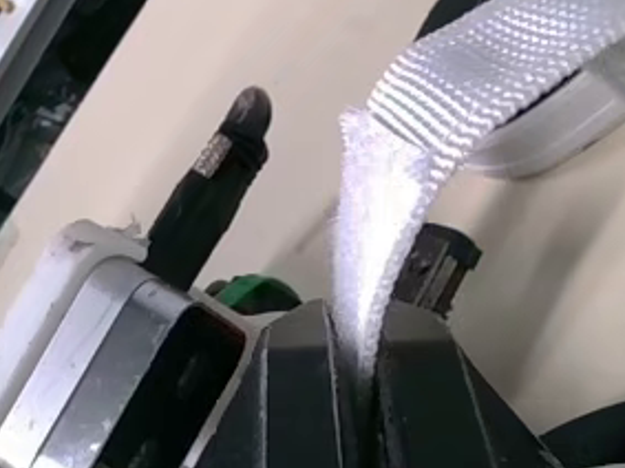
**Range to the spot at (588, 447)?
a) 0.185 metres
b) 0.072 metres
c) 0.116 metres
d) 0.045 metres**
a)

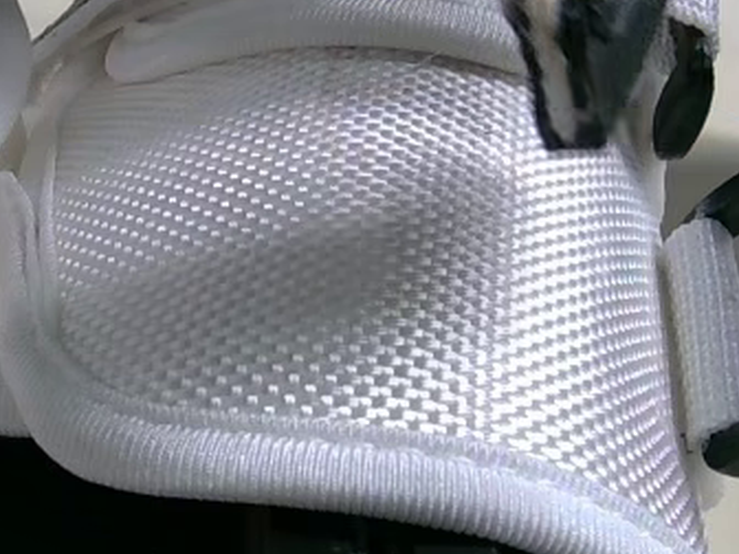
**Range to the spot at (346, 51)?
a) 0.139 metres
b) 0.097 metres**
b)

